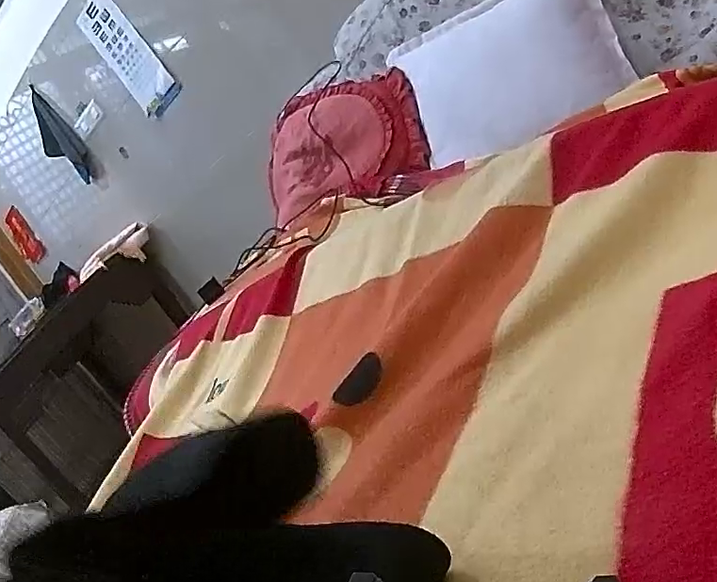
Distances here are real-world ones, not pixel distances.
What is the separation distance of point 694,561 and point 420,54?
99.9cm

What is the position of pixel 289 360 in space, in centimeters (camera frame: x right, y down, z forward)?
(-5.3, 5.1, 44.1)

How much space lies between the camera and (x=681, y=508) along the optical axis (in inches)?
5.34

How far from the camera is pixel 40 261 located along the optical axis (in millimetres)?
2441

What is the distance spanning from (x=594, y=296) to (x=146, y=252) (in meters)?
2.097

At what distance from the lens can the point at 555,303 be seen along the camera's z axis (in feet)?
0.874

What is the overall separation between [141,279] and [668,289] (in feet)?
6.731

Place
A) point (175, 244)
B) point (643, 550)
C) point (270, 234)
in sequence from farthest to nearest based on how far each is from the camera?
point (175, 244) → point (270, 234) → point (643, 550)

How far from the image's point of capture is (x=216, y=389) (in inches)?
19.93

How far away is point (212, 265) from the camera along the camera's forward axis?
2.032 metres

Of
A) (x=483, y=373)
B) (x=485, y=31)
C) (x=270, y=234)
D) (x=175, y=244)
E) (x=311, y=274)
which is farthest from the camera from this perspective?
(x=175, y=244)

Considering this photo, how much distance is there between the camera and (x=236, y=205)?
1856 mm

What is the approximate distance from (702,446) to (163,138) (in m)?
1.951

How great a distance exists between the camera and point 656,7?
2.653 ft

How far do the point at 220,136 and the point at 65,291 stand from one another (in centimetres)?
109.3

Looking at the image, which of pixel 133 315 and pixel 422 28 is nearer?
pixel 422 28

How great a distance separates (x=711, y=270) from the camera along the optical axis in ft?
0.722

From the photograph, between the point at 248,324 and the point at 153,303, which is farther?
the point at 153,303

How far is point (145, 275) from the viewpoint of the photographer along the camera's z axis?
207.0cm

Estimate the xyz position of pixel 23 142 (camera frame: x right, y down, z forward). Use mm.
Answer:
(-1429, -708, 2132)

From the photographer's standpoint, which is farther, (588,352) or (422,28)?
(422,28)

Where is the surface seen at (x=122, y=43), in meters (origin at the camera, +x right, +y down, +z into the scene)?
(-0.803, -0.857, 1.715)

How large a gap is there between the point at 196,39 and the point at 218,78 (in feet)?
0.497
